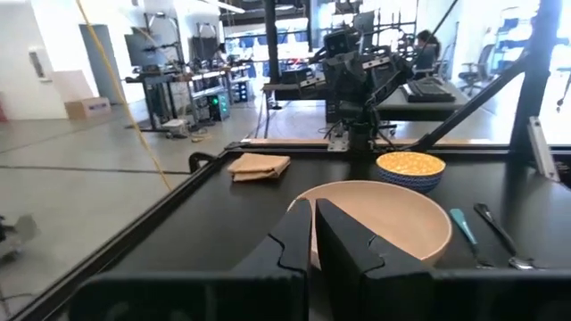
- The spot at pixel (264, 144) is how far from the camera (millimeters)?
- 856 mm
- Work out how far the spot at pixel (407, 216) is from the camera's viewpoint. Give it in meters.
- 0.423 m
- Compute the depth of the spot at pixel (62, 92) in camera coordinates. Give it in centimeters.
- 528.2 cm
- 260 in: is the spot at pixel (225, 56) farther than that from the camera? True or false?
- false
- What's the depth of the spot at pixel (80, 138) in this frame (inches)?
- 180.0 in
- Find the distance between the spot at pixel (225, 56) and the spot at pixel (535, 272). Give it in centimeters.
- 562.6 cm
